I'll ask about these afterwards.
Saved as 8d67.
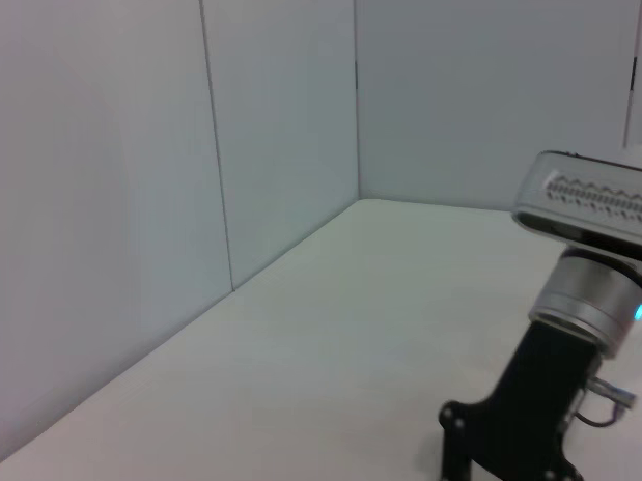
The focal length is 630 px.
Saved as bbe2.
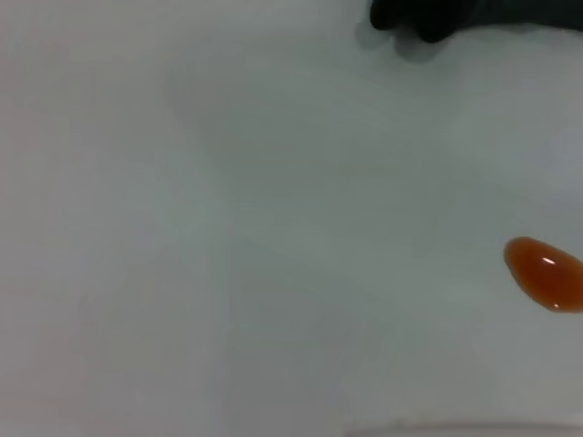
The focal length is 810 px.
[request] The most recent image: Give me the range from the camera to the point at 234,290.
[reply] About 25.1 cm.
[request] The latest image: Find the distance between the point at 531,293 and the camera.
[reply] About 25.3 cm.
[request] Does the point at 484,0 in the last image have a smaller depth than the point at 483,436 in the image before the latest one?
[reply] Yes.
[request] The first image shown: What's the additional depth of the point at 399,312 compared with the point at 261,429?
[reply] About 18.2 cm.
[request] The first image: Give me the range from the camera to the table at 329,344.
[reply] About 65.1 cm.
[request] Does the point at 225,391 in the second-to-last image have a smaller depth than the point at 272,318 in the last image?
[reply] No.
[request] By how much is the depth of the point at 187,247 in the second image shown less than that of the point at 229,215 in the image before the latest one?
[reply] 49.3 cm.
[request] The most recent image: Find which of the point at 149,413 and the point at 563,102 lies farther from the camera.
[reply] The point at 563,102.
